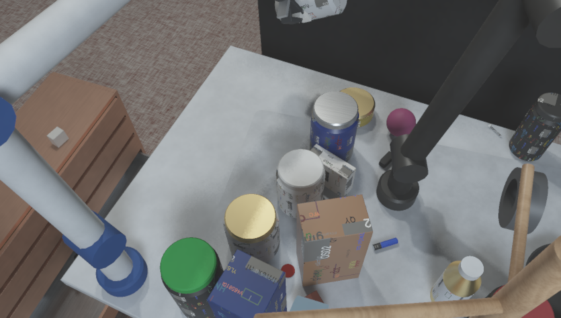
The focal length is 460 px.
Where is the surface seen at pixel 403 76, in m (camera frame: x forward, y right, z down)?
(1.166, 0.310, -0.207)

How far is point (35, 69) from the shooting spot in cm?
43.9

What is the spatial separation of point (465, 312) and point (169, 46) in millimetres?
2358

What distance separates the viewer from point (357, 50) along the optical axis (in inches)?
45.76

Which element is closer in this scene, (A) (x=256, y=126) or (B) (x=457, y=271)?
(B) (x=457, y=271)

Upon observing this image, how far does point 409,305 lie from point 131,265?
57.0 centimetres

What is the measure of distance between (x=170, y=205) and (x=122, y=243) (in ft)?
0.63

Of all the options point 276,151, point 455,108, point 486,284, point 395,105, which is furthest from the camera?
point 395,105

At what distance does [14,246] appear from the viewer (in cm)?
129.9

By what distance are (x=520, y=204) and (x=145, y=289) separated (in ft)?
2.00

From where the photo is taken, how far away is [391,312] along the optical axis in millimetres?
270

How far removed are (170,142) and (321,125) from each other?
32.4 cm

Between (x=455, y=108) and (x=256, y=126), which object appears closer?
(x=455, y=108)

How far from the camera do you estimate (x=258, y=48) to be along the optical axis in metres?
2.41

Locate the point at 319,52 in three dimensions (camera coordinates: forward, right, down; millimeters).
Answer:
(1222, 103, -281)

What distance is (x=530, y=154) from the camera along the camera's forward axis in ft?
2.83

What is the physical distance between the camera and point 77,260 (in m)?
0.80

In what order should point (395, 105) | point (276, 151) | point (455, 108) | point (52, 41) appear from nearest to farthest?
point (52, 41) < point (455, 108) < point (276, 151) < point (395, 105)

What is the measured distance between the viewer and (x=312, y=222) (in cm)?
63.0

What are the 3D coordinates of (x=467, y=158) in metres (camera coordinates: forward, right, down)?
(0.891, 0.358, -0.001)

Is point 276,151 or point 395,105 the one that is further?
point 395,105

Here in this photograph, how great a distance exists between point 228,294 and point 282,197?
0.27m

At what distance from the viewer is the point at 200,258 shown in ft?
2.08
